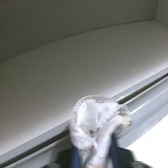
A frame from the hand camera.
[INFO] the crumpled white wrapper at (95, 124) camera distance (cm): 11.5
[INFO] the spot at (28, 26) compared to the spot at (72, 80), nearer: spot at (72, 80)
[INFO] camera-nearest of the spot at (78, 123) and the spot at (62, 29): spot at (78, 123)
[INFO] more distant of the spot at (49, 1) / the spot at (73, 127): spot at (49, 1)
